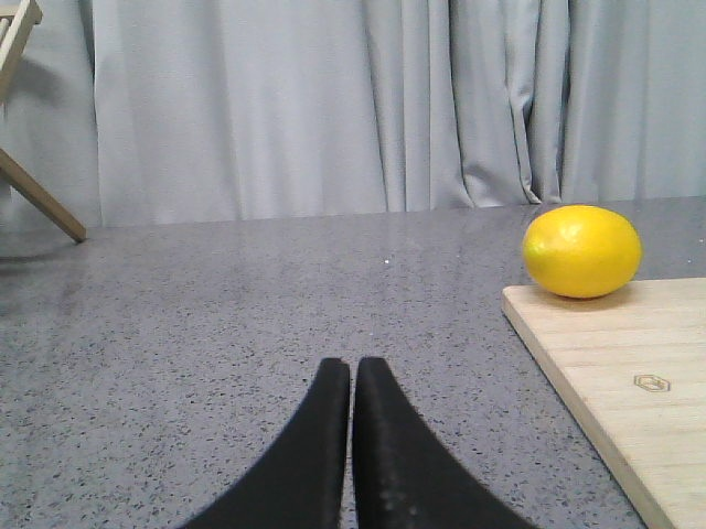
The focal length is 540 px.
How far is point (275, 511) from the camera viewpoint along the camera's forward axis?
6.1 cm

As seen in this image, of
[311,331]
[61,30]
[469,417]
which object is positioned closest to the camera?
[469,417]

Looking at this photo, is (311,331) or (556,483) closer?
(556,483)

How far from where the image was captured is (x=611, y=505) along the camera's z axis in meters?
0.230

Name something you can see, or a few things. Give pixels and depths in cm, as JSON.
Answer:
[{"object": "grey worktop", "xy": [222, 320], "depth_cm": 42.7}]

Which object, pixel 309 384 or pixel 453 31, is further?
pixel 453 31

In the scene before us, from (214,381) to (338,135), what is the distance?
43.2 cm

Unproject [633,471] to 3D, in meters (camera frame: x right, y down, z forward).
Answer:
(0.114, 0.093, 0.224)

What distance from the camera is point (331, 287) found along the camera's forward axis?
484mm

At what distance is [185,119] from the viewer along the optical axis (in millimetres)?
694

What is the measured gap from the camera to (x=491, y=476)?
9.82 inches

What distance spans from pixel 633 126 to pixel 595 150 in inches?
2.59

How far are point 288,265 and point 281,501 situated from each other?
1.592ft

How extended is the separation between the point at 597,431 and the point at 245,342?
0.767ft

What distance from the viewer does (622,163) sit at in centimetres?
74.4

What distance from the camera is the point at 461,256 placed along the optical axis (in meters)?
0.544

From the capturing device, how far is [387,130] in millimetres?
715

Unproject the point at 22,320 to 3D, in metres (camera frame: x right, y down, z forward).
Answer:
(-0.270, 0.064, 0.448)
